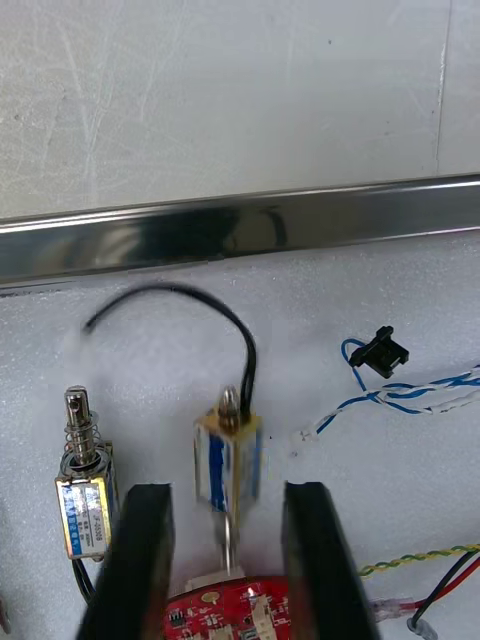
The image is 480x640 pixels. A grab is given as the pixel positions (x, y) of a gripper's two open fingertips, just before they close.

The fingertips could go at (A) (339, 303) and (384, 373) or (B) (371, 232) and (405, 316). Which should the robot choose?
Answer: A

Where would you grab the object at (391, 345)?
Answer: [[305, 279], [413, 390]]

